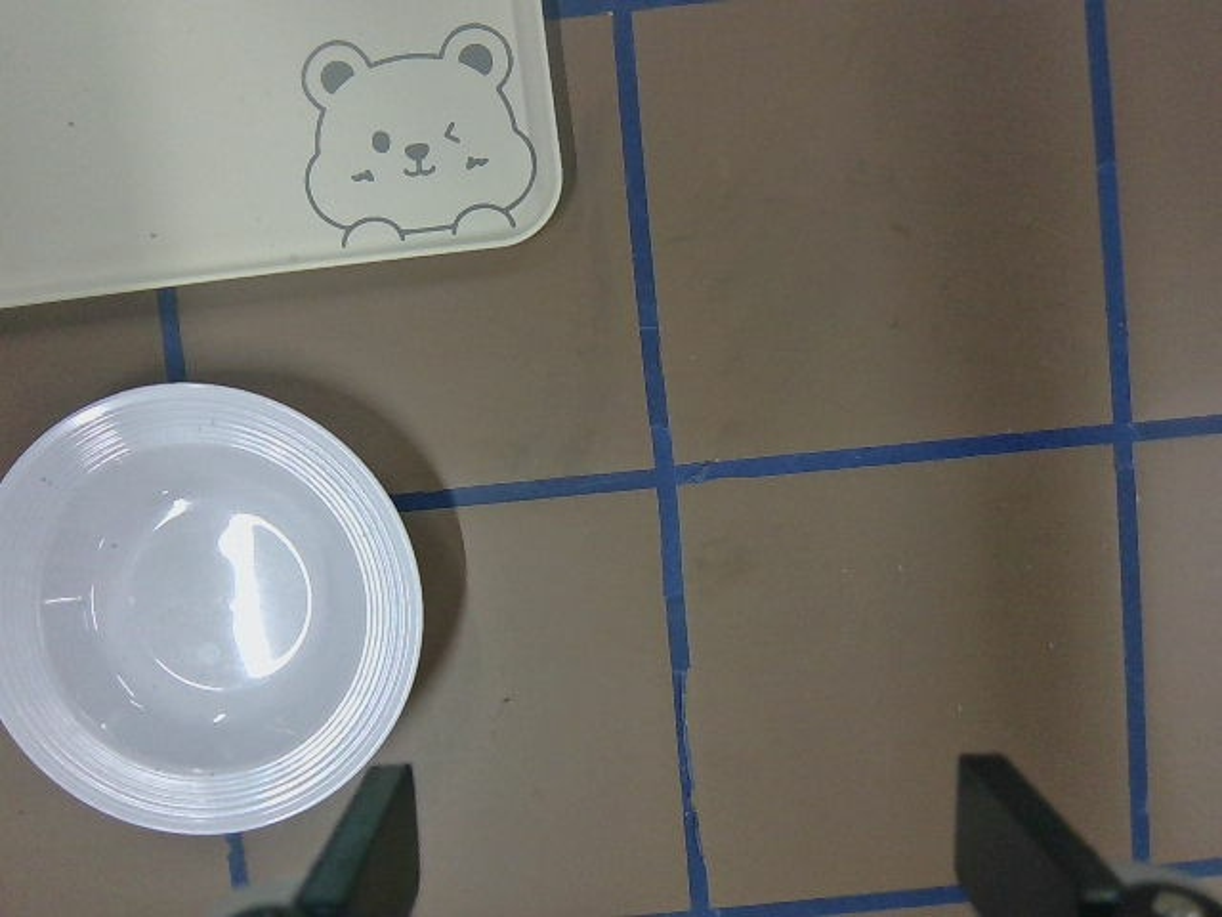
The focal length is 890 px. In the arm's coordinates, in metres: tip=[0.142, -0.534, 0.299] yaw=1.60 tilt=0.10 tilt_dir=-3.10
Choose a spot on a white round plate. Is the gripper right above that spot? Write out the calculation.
White round plate: pixel (201, 606)
Going straight down, the gripper lands at: (641, 563)
Error right in the picture ≈ -0.231 m
Error up in the picture ≈ -0.017 m
Picture right, in the arm's axes = (cos(yaw), sin(yaw)) = (cos(1.60), sin(1.60)) = (-0.029, 1.000)
Picture up, in the arm's axes = (-sin(yaw), cos(yaw)) = (-1.000, -0.029)
Move = error right × picture right + error up × picture up = -0.231 × (-0.029, 1.000) + (-0.017) × (-1.000, -0.029) = (0.024, -0.231) m
Target = tip + move = (0.142, -0.534) + (0.024, -0.231) = (0.166, -0.765) m
Distance to move = √(0.024² + (-0.231)²) = 0.232 m
Lined up (within 0.02 m)? 0.232 ≥ 0.02, so no
